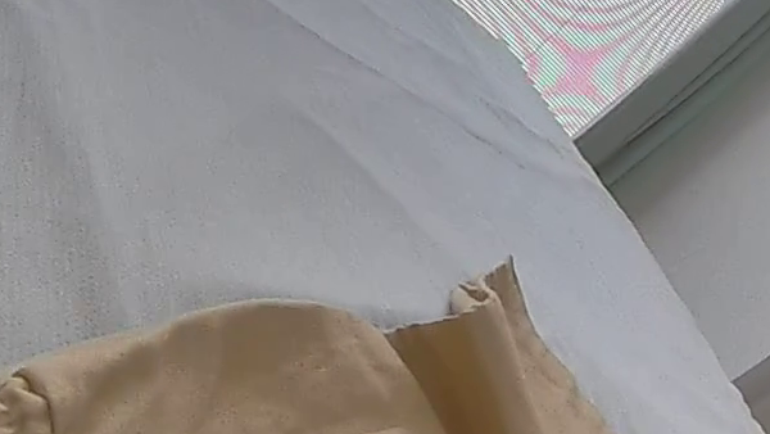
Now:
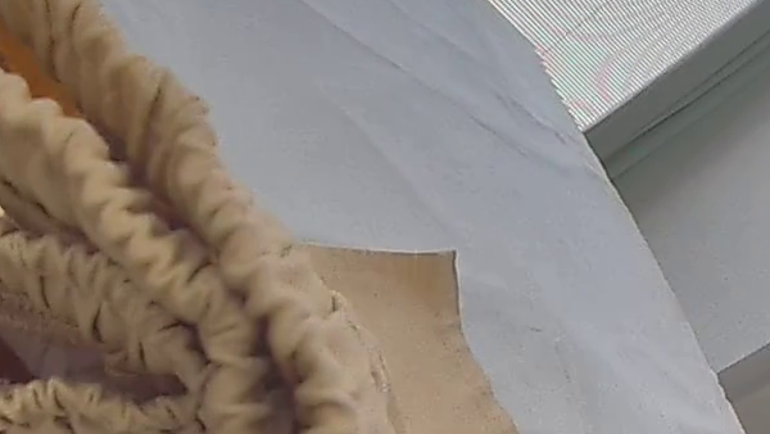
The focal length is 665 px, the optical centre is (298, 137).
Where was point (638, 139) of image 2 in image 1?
[622, 150]
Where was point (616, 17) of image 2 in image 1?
[598, 20]
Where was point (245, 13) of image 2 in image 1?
[189, 7]
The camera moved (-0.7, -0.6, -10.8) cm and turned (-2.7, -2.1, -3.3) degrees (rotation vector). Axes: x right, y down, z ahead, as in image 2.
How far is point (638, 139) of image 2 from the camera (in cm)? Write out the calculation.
Match in image 1: (622, 150)
Lens distortion: too large to triangulate
Estimated depth ~ 204.5 cm
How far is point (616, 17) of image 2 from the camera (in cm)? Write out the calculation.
Match in image 1: (598, 20)
Lens distortion: too large to triangulate
Estimated depth ~ 182.0 cm
